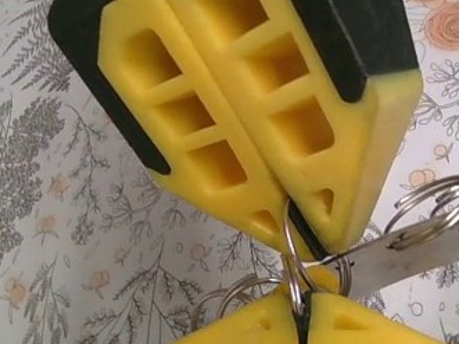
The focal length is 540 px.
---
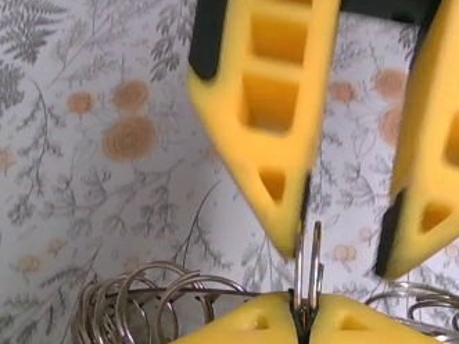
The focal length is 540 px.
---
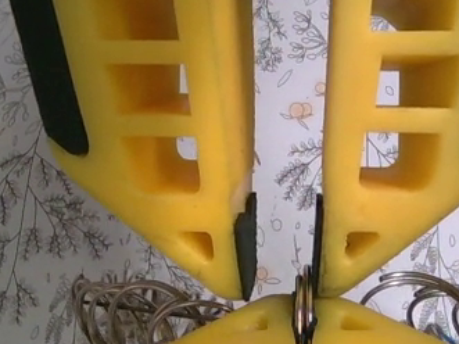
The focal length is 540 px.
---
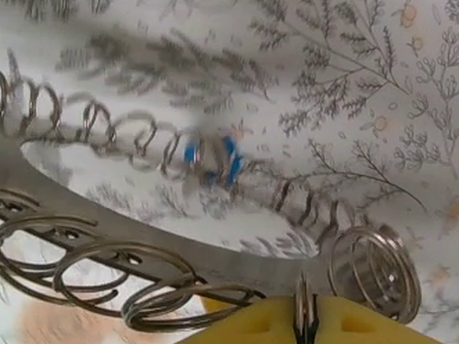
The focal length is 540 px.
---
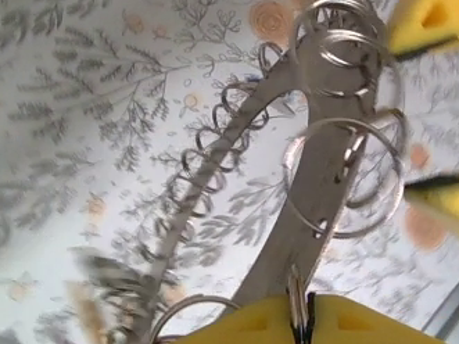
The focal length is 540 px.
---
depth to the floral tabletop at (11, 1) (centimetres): 36.3
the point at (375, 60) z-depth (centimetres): 11.3
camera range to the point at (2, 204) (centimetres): 33.8
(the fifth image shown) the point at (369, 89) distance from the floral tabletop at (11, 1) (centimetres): 32.0
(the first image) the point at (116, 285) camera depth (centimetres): 34.0
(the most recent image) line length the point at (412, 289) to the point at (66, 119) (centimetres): 27.8
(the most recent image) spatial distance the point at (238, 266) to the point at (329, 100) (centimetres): 27.2
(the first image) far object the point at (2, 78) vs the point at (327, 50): point at (2, 78)
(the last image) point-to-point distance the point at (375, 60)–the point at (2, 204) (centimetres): 28.2
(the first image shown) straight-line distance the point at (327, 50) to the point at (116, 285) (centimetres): 28.4
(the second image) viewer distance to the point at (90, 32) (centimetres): 47.0
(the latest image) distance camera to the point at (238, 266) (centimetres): 37.2
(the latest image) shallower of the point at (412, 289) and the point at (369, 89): point at (369, 89)
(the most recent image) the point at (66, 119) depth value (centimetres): 35.8
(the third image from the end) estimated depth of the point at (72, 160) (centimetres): 8.3
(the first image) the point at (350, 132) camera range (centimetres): 8.9
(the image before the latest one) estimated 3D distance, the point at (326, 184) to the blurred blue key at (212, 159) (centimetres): 7.4
